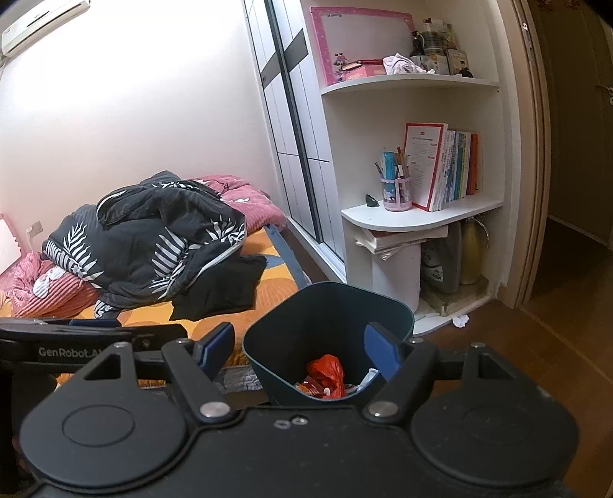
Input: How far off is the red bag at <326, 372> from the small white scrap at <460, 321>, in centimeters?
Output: approx. 71.2 centimeters
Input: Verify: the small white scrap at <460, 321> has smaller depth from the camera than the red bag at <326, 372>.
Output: no
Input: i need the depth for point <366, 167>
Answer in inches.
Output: approx. 36.2 inches
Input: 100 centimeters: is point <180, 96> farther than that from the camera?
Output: yes
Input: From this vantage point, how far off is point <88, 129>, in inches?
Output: approx. 55.5 inches
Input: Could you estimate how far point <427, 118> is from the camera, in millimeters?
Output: approx. 885 millimeters
